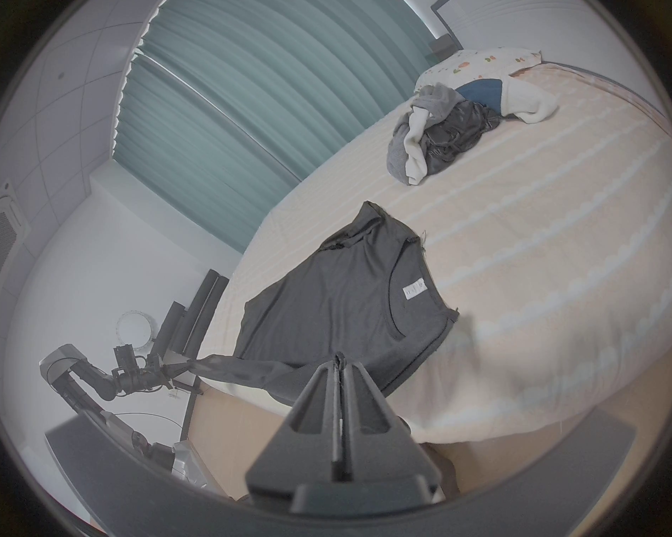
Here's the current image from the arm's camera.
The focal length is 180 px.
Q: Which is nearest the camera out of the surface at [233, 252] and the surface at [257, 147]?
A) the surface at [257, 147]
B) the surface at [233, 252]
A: A) the surface at [257, 147]
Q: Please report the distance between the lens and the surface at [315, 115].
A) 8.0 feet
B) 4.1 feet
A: B) 4.1 feet
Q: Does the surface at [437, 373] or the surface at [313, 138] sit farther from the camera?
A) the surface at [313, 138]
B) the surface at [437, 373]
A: A) the surface at [313, 138]
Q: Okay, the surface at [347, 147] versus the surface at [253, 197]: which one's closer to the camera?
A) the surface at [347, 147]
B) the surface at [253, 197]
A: A) the surface at [347, 147]
